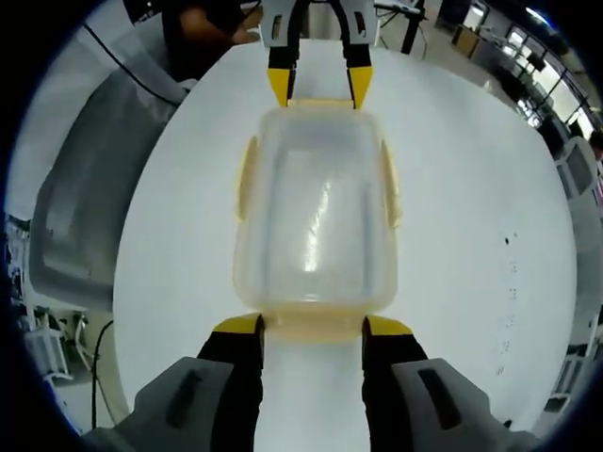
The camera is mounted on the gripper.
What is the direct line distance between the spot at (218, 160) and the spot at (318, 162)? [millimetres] About 130 millimetres, straight-line.
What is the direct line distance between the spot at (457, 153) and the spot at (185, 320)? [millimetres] About 429 millimetres, straight-line.
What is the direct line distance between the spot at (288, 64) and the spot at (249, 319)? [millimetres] About 198 millimetres, straight-line.
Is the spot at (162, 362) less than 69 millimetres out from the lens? No.
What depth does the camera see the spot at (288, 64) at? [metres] That's 0.131 metres.
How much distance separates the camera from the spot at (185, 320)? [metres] About 0.173 metres from the camera.
